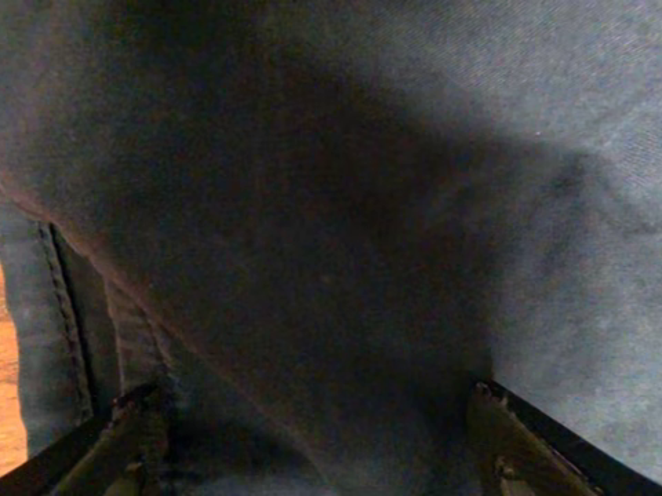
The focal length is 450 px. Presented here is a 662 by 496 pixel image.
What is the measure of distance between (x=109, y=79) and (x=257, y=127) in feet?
0.106

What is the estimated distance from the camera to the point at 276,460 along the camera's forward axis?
0.100m

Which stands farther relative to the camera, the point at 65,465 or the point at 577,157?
the point at 577,157

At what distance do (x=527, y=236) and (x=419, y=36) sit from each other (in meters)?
0.047

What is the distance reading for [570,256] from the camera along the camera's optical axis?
0.096m

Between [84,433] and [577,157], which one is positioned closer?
[84,433]

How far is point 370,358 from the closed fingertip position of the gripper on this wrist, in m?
0.016

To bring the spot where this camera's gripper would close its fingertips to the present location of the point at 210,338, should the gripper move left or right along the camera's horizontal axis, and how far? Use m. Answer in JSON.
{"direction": "left", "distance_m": 0.022}

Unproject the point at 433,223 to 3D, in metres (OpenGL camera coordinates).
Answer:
(0.022, 0.005, -0.096)

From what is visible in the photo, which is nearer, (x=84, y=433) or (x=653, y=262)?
(x=84, y=433)

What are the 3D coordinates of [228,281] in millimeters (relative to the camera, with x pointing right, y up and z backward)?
(-22, -7, -95)

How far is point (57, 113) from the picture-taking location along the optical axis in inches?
3.60

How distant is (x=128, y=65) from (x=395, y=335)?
0.080m

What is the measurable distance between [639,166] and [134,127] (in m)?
0.107

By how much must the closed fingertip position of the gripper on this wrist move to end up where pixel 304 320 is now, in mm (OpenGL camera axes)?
(-2, 18, -1)

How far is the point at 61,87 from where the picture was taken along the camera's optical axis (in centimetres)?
9.1

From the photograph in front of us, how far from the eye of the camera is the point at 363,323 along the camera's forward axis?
3.83 inches

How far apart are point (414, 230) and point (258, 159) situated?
37mm

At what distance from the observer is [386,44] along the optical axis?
93mm

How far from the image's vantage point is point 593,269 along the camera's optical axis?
0.097m

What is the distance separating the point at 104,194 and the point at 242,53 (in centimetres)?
4.2

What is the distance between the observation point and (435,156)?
0.096 metres

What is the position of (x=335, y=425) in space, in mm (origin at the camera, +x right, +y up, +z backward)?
(1, -39, -98)

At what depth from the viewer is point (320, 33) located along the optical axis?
9.2 cm
